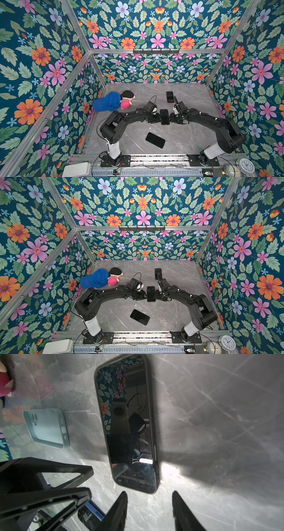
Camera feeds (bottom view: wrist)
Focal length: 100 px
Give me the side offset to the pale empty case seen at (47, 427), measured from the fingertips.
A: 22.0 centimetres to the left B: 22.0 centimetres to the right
A: 22.0 centimetres to the left

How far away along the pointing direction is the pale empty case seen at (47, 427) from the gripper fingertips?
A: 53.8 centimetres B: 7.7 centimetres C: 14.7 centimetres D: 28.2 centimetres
C: 14.7 centimetres

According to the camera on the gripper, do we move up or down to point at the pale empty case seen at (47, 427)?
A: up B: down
A: up

